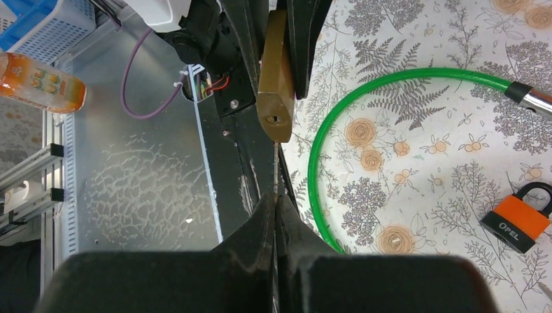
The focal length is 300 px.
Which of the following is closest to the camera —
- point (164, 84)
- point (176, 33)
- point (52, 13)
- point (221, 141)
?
point (176, 33)

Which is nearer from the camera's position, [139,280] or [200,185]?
[139,280]

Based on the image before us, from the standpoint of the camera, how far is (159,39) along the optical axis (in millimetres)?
629

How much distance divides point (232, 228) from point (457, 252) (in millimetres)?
295

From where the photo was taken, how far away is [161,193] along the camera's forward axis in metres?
0.533

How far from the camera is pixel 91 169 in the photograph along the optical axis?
0.633m

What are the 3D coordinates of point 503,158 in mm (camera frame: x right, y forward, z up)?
(253, 331, -2)

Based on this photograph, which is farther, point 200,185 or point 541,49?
point 200,185

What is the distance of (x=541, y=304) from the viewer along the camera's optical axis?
0.290 meters

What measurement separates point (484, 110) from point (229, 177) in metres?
0.351

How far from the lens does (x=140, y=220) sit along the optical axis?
0.540 metres

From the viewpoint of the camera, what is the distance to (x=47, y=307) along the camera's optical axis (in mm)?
31

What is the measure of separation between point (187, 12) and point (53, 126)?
1.815ft

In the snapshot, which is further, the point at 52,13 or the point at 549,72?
the point at 52,13

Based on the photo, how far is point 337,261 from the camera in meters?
0.033

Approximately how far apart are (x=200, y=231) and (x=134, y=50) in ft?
1.328

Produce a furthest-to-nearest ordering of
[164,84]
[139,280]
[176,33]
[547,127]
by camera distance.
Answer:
[164,84]
[176,33]
[547,127]
[139,280]

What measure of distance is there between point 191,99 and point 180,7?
19.2 centimetres

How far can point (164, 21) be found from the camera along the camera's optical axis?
0.383 m

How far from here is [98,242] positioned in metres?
0.577

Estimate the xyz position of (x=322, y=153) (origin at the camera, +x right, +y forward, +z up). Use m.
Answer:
(0.066, 0.423, 0.004)

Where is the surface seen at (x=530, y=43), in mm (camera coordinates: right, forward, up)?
(292, 344, 129)

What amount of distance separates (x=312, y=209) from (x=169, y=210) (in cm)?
25.8
